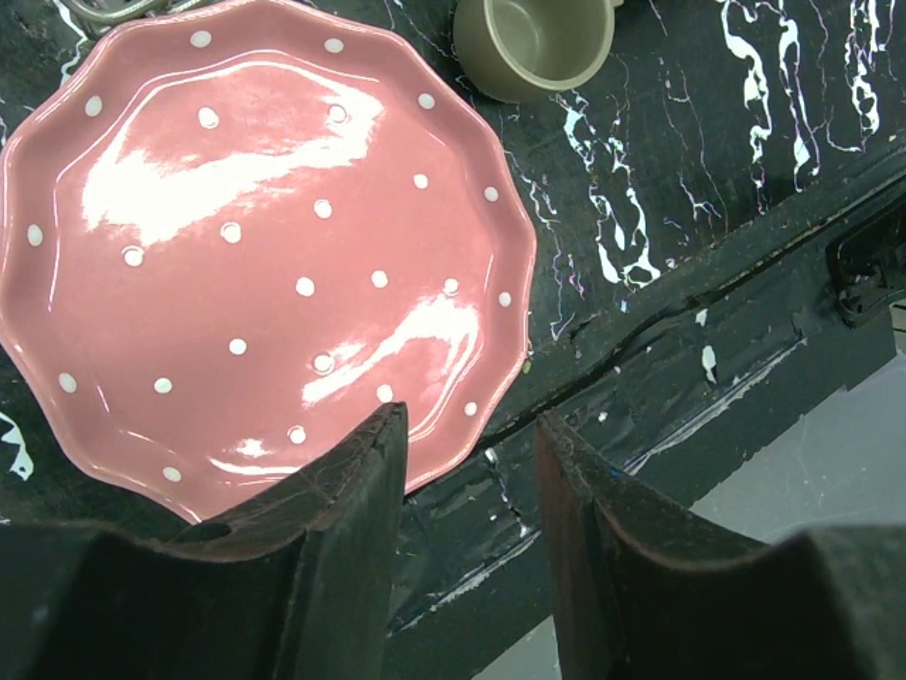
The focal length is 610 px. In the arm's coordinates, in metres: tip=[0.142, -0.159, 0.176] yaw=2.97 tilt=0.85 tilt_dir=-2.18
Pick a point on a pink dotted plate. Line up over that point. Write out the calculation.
Pink dotted plate: pixel (265, 254)
Spot straight below the gripper: (348, 356)
Offset right in the image ≈ -0.031 m
Offset up in the image ≈ 0.040 m
Image right, in the arm's axes = (cos(yaw), sin(yaw)) = (cos(2.97), sin(2.97)) = (-0.985, 0.171)
Image up, in the arm's axes = (-sin(yaw), cos(yaw)) = (-0.171, -0.985)
Move = offset right * image right + offset up * image up = -0.031 * (-0.985, 0.171) + 0.040 * (-0.171, -0.985) = (0.024, -0.045) m
Target = tip + move = (0.142, -0.159) + (0.024, -0.045) = (0.166, -0.204) m
Distance to move = sqrt(0.024^2 + (-0.045)^2) = 0.051 m
Lined up to begin with (within 0.02 m)? 0.051 >= 0.02, so no
